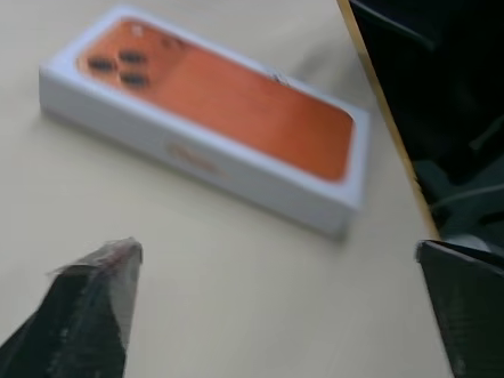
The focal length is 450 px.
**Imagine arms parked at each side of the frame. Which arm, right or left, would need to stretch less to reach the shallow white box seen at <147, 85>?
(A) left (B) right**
A

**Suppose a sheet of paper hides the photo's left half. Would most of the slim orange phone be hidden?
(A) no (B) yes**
B

